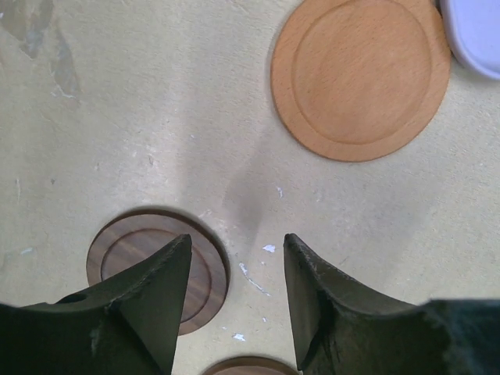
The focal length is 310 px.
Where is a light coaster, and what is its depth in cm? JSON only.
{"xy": [361, 78], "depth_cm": 15.5}
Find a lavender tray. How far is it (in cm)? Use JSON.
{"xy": [476, 40], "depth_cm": 15.0}
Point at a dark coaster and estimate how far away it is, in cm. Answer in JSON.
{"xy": [129, 246], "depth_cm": 18.4}
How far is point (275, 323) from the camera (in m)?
0.204
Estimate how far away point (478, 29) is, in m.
0.149
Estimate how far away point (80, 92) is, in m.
0.165
